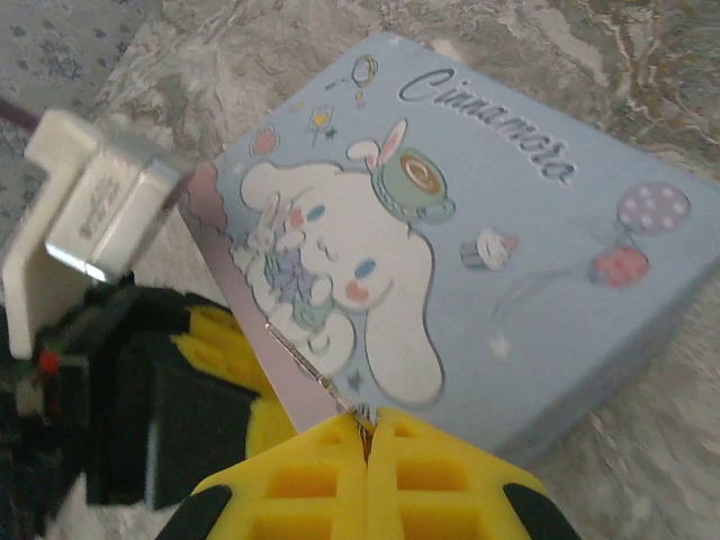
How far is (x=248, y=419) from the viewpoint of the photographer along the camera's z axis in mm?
150

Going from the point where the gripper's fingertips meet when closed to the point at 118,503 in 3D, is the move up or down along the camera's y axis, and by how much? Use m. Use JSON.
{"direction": "down", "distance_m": 0.046}

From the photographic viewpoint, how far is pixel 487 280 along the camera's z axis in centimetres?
12.3

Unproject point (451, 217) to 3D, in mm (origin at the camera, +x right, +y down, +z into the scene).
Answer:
(29, -17, 139)

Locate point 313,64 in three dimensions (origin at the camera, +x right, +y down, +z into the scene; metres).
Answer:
(-0.038, -0.161, 0.343)

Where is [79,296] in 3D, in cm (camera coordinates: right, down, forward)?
(-10.1, 0.9, 15.7)

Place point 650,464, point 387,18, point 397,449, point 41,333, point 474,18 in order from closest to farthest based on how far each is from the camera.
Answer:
point 397,449 → point 41,333 → point 650,464 → point 474,18 → point 387,18

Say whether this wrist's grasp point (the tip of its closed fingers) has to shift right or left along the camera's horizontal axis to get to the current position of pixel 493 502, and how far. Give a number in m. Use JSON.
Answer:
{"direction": "right", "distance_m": 0.017}

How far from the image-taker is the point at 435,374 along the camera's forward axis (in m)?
0.117

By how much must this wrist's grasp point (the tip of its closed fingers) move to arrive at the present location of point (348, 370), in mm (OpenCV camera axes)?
(-5, -7, 33)

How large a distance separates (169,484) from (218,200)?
0.109 meters

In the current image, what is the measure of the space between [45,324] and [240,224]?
73 millimetres

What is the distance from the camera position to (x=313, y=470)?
2.82 inches

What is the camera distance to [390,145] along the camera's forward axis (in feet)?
0.542

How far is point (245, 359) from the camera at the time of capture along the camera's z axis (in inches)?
6.72

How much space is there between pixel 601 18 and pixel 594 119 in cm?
6.5

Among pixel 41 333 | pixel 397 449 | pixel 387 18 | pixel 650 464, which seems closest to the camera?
pixel 397 449

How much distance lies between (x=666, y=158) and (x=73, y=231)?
0.237m

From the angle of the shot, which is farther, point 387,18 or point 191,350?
point 387,18

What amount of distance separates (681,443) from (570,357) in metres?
0.098

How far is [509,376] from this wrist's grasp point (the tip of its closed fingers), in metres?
0.041

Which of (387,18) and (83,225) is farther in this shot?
(387,18)

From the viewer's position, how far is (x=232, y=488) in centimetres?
6.3

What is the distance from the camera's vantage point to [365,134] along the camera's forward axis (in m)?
0.173

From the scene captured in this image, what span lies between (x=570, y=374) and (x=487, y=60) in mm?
221

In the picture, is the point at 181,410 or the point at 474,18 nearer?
the point at 181,410

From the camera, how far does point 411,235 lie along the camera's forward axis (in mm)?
142
